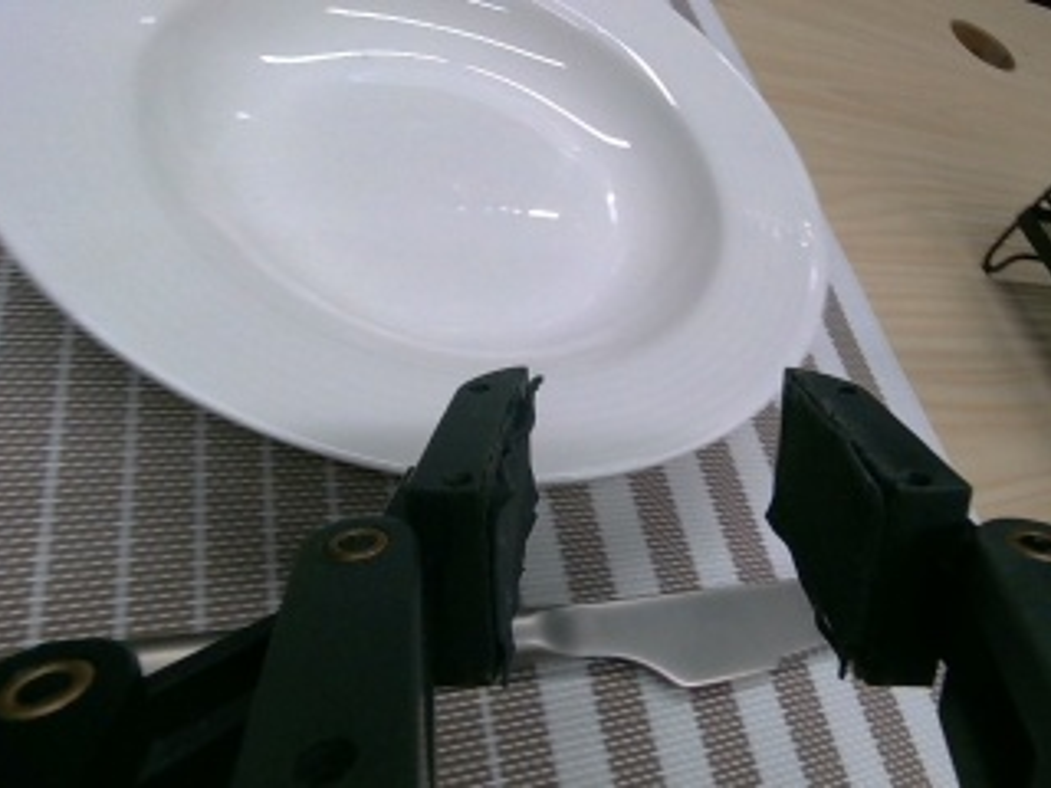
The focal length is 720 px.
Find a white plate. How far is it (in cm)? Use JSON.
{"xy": [359, 201], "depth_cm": 19.4}
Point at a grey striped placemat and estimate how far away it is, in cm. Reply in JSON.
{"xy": [106, 517], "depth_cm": 13.6}
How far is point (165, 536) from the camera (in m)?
0.138
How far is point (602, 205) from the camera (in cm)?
22.5
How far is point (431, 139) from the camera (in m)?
0.216
